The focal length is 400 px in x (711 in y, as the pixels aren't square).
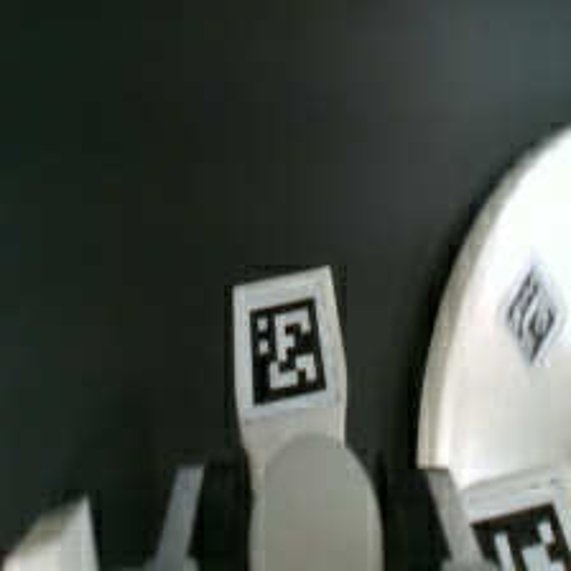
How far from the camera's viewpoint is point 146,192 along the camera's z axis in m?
0.185

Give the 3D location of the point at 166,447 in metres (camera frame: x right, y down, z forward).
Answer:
(-0.057, 0.043, 0.187)

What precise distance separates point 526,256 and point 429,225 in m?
0.048

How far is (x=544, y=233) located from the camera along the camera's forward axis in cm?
19.9

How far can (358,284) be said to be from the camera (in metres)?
0.195

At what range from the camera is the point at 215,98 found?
0.188 metres

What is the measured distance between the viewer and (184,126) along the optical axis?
0.186 meters

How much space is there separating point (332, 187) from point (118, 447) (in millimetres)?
120

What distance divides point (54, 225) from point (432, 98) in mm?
180

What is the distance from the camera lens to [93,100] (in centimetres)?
18.3

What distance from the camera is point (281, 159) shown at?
19.1cm

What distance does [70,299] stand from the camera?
0.598 feet

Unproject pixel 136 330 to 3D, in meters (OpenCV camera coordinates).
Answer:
(-0.070, 0.013, 0.185)

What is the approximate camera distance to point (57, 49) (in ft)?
0.594

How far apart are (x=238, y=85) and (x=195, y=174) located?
0.102ft

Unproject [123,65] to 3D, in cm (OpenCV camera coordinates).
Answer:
(-7.5, -5.5, 18.4)

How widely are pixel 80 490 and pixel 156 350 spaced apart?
0.049 metres

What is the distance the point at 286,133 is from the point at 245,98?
21 millimetres
